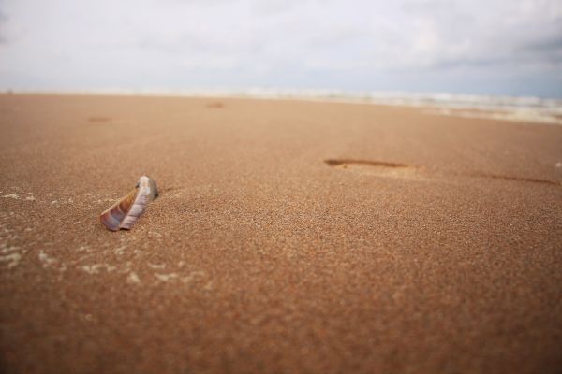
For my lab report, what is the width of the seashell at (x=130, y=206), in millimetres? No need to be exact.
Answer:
About 23 millimetres, judging by the image.
